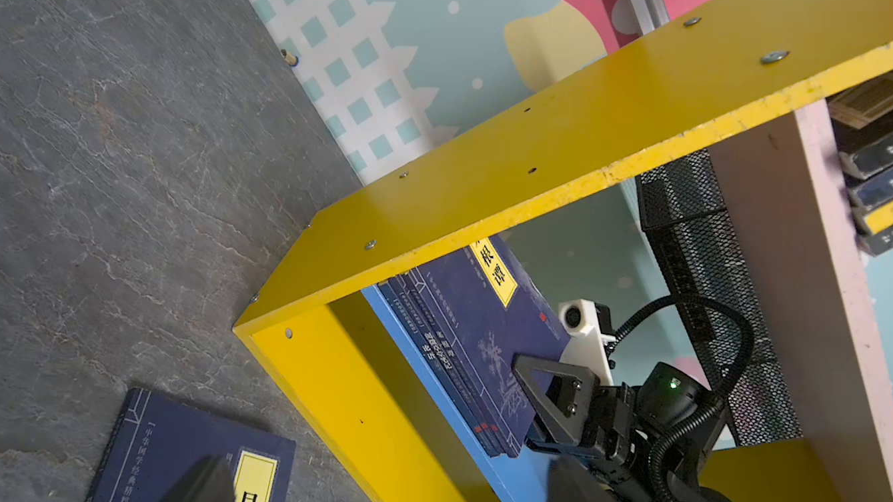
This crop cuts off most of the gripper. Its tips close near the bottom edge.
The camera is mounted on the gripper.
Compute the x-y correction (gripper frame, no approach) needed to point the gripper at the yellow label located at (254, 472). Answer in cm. left: 9.4, then down: 21.2
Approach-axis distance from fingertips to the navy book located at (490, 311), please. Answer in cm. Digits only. 24.9
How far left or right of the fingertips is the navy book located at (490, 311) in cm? right: 9.4
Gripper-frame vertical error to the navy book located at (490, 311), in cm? down: 14.3
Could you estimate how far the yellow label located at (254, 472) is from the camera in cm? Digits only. 33.1
